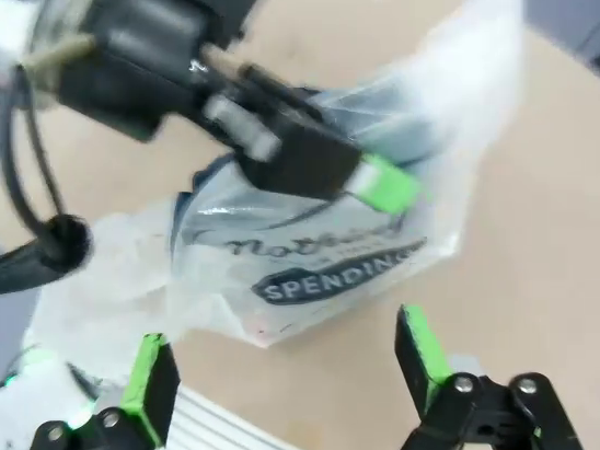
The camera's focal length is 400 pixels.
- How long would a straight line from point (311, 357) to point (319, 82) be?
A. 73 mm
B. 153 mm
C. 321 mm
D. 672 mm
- C
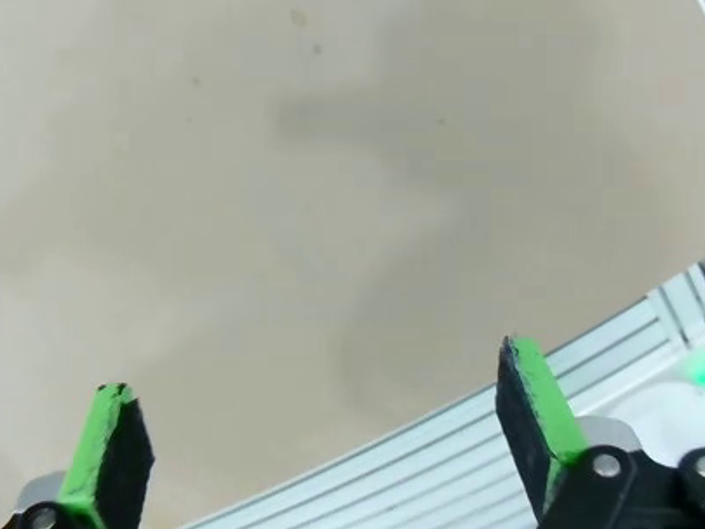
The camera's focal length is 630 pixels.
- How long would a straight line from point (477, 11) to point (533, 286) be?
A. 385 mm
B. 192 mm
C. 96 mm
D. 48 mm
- B
